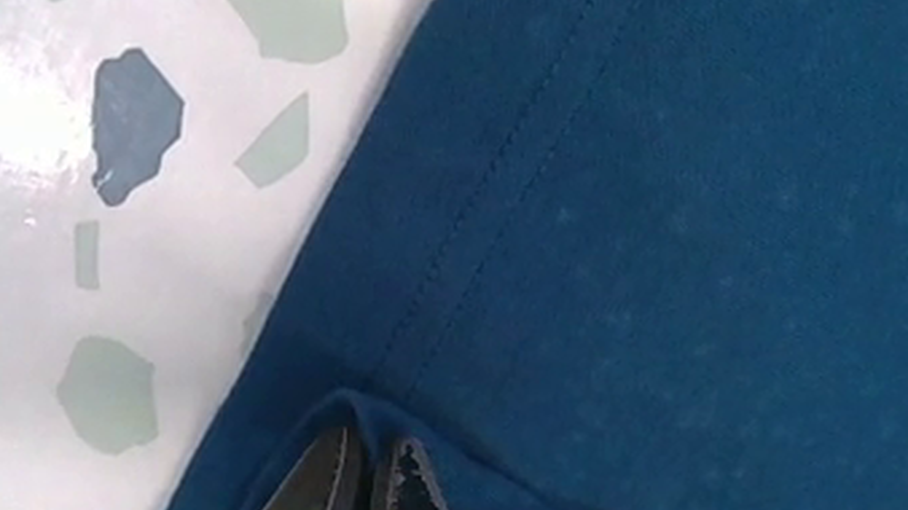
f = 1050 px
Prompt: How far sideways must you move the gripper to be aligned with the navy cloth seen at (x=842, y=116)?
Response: 7.0cm to the right

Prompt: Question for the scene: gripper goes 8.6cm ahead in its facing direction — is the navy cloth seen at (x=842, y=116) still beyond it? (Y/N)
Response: N

